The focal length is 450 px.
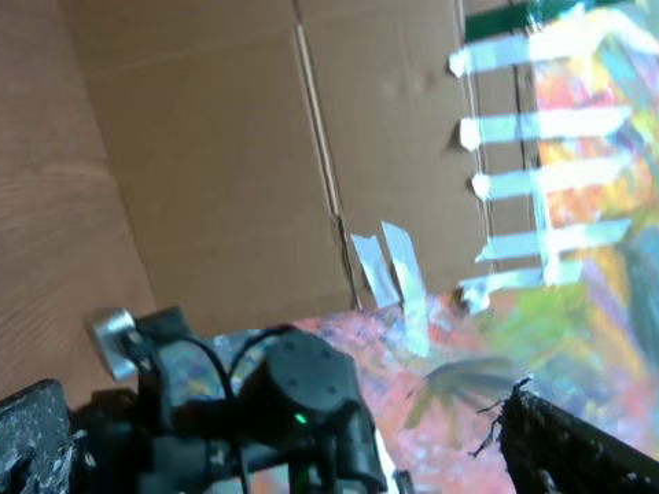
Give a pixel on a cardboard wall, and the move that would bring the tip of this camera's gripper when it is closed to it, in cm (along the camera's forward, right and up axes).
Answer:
(220,151), offset (79.6, -21.3, 22.8)

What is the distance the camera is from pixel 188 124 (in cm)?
87.2

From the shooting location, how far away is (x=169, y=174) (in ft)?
2.94

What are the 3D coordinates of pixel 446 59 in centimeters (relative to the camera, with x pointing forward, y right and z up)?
(86.8, 22.1, 35.6)

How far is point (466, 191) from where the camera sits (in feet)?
3.09

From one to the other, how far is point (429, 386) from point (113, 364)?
37.08 inches

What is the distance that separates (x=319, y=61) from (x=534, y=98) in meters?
0.42

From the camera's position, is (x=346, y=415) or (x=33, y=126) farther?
(x=33, y=126)

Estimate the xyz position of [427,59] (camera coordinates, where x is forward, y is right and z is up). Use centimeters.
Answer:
(86.6, 18.5, 35.7)

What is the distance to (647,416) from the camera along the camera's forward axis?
1.13m

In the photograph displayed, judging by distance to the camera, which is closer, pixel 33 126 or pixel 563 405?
pixel 33 126

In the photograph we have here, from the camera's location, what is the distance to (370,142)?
0.90m

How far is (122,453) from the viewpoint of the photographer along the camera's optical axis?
0.808ft

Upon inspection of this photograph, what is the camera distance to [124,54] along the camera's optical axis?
0.83 m

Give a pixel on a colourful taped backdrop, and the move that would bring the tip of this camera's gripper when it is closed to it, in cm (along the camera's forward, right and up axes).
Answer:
[591,205], offset (87.4, 54.8, 12.1)

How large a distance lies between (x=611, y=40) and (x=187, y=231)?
0.90 metres

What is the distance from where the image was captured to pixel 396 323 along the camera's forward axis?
1028mm

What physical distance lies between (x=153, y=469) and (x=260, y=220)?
0.72m

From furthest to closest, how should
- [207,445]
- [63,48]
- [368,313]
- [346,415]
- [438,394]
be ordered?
[438,394] > [368,313] > [63,48] > [346,415] > [207,445]
